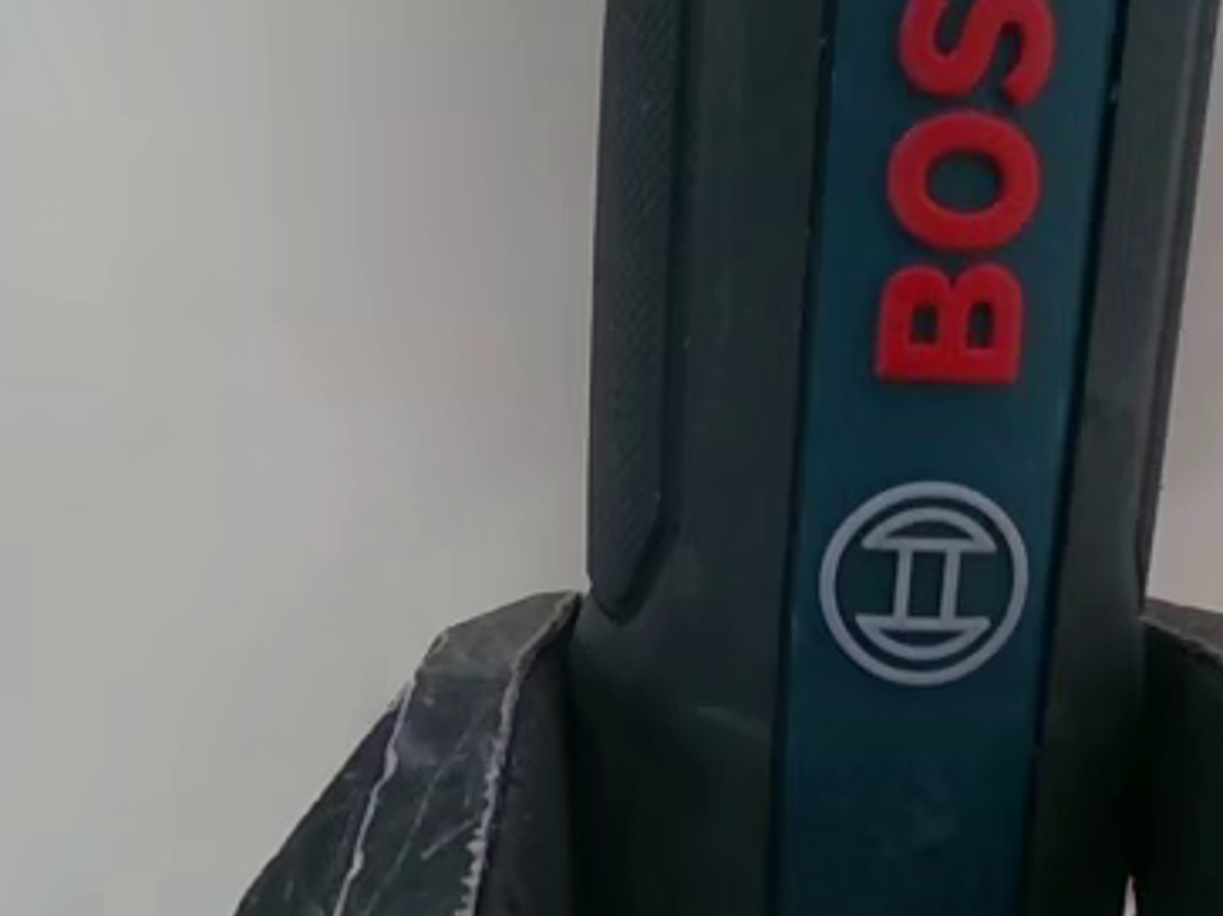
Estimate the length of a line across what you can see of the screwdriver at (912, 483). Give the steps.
Physical size ≈ 3.2 cm
Edge pixels: (590, 467), (1152, 496)
Size in the image = sqrt((1152 - 590)^2 + (496 - 467)^2) = 563 px
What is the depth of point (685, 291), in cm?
6.9
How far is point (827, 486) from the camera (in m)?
0.070
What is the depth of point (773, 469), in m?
0.070
